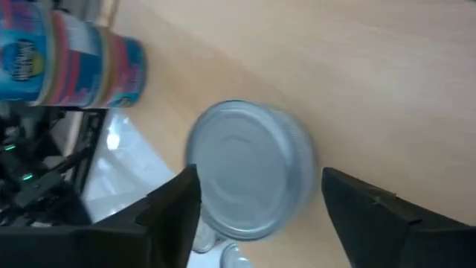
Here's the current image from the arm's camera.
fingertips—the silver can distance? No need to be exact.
0.02 m.

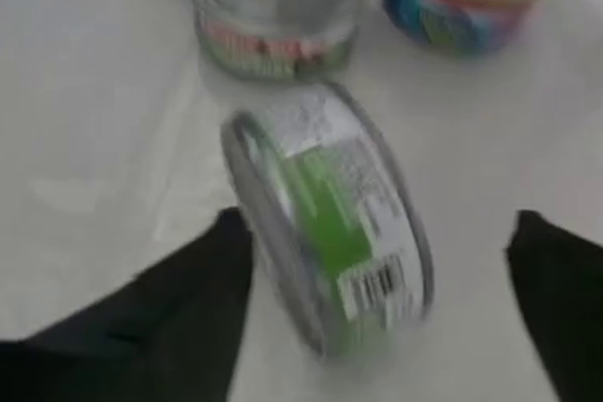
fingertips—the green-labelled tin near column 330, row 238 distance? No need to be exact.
0.02 m.

